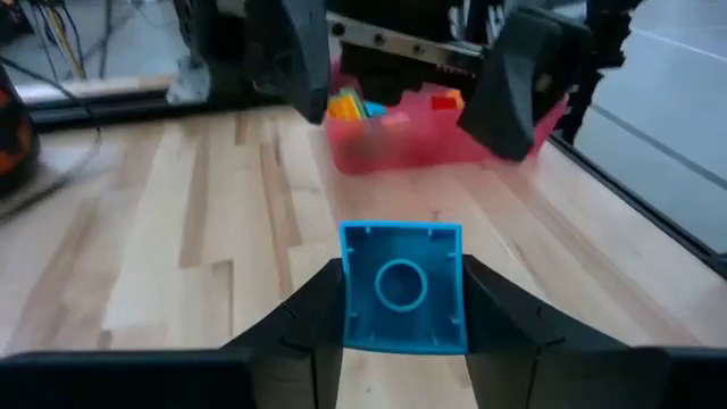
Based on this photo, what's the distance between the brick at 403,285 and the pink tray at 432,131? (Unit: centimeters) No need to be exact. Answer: Around 30 cm.
